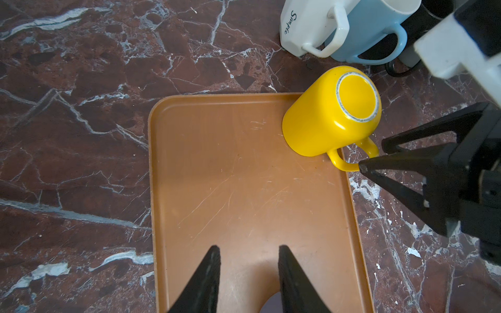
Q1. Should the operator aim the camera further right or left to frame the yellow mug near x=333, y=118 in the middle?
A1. Right.

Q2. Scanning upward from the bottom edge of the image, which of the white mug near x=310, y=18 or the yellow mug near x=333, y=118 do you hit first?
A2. The yellow mug.

